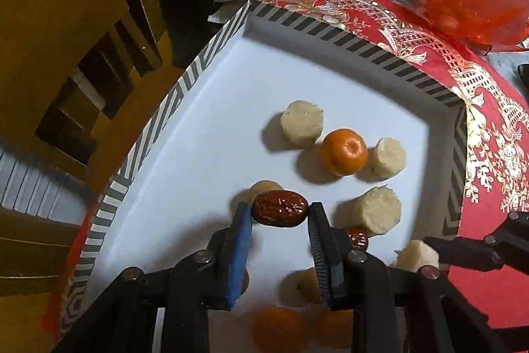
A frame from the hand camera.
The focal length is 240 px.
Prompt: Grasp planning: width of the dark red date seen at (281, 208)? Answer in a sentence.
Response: Width-wise, the dark red date seen at (281, 208) comes in at 1.8 centimetres.

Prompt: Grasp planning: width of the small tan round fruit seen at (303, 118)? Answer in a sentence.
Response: Width-wise, the small tan round fruit seen at (303, 118) comes in at 3.0 centimetres.

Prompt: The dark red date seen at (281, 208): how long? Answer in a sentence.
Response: The real-world length of the dark red date seen at (281, 208) comes to approximately 2.7 centimetres.

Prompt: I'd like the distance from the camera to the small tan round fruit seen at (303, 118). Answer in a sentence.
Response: The small tan round fruit seen at (303, 118) lies at roughly 17.2 centimetres from the camera.

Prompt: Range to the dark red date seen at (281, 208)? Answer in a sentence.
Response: The dark red date seen at (281, 208) lies at roughly 11.5 centimetres from the camera.

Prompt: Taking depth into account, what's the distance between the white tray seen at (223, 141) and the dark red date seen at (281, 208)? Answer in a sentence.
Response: The segment joining the white tray seen at (223, 141) and the dark red date seen at (281, 208) has a length of 8.1 centimetres.

